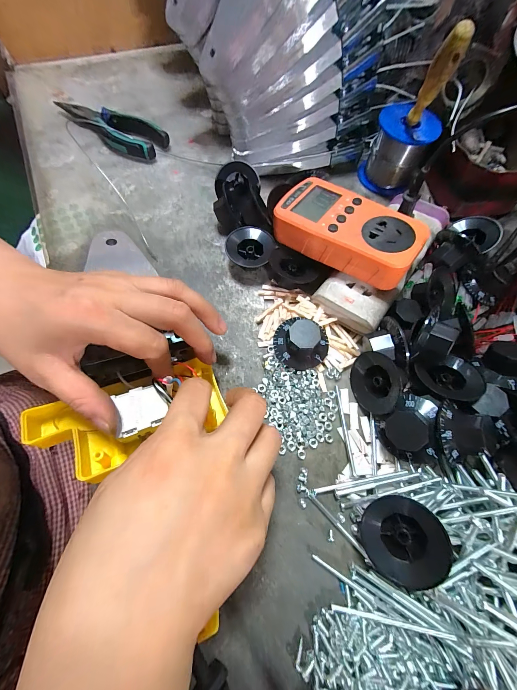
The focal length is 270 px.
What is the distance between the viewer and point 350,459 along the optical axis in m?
0.210

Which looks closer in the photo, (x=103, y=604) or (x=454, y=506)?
(x=103, y=604)

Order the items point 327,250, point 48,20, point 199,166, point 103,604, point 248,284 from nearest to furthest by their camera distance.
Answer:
1. point 103,604
2. point 327,250
3. point 248,284
4. point 199,166
5. point 48,20

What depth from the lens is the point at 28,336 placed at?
0.502ft

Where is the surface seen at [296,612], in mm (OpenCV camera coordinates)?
(25, 175, 177)

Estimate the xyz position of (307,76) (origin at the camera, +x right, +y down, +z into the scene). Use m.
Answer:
(0.047, -0.258, 0.251)

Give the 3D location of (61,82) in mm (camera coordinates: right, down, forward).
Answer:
(-275, -369, 373)

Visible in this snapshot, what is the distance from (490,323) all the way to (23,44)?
27.01 inches

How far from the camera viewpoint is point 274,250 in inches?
10.32

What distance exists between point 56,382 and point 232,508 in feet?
0.412

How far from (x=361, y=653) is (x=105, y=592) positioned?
0.168 metres

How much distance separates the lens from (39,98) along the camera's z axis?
356mm

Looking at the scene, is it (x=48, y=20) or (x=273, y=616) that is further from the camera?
(x=48, y=20)

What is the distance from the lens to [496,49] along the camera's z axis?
0.255 meters

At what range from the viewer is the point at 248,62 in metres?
0.234

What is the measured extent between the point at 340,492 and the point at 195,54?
44.0cm

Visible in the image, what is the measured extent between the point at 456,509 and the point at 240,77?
1.280 ft

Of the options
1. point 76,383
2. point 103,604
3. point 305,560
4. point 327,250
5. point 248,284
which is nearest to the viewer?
point 103,604

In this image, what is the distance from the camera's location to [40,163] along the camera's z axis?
316mm

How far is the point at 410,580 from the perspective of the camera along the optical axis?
0.525ft

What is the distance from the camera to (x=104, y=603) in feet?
0.311

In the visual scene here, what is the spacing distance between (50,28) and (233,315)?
1.641 feet

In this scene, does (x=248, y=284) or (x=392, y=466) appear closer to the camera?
(x=392, y=466)
